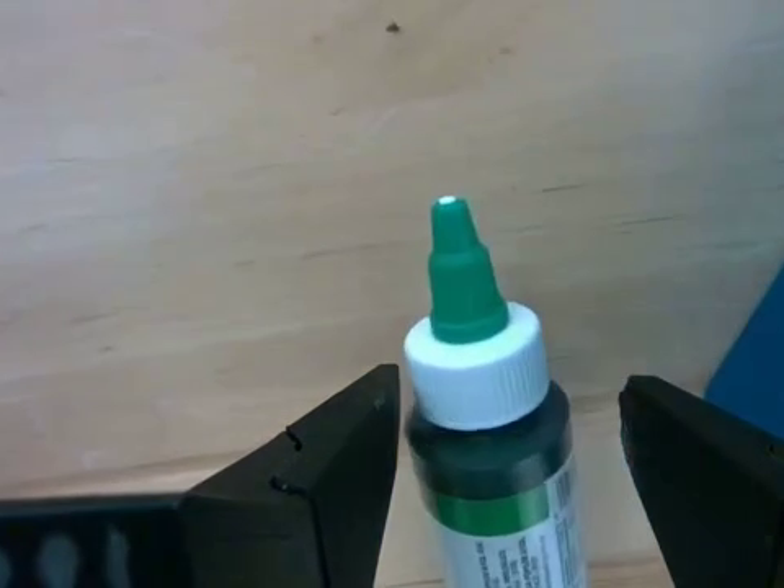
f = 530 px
[request] Sideways distance, fingertips to the green food coloring bottle at (x=489, y=476), in cm? Tell me briefly.
[reply] About 0.7 centimeters to the left.
[request] Let me know the depth of the green food coloring bottle at (x=489, y=476). Answer in cm. Tell me briefly.
[reply] About 8.9 centimeters.
